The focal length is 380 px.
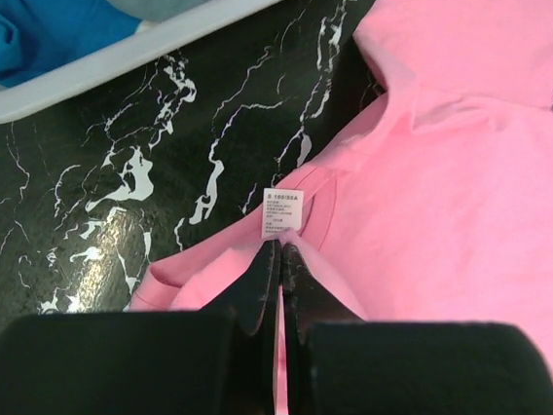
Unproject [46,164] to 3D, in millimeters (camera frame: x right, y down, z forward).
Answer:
(-163, -31, 271)

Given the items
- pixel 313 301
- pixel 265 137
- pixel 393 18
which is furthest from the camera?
pixel 393 18

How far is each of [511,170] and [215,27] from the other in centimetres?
29.3

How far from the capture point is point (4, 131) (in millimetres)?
266

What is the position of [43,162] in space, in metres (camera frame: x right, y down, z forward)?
(-0.165, -0.032, 0.271)

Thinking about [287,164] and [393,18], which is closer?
[287,164]

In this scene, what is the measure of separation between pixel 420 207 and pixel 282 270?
0.785 feet

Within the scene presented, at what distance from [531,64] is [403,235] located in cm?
21.0

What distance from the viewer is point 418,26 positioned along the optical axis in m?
0.328

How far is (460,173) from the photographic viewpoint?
0.330m

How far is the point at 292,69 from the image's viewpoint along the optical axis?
306mm

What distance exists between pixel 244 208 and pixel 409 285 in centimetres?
15.3

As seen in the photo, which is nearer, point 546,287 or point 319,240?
point 319,240

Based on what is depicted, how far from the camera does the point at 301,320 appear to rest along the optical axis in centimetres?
7.7

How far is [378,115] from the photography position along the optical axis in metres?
0.248

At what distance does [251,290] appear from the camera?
97 millimetres

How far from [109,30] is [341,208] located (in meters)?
0.207

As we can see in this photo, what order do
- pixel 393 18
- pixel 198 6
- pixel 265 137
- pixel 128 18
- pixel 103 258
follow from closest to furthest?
pixel 198 6, pixel 128 18, pixel 103 258, pixel 265 137, pixel 393 18

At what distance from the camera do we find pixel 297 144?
306mm

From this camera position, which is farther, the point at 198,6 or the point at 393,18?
the point at 393,18

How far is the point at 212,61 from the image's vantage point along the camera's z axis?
0.294m

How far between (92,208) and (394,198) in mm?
236

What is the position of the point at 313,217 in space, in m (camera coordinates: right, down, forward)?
(0.030, 0.008, 0.303)
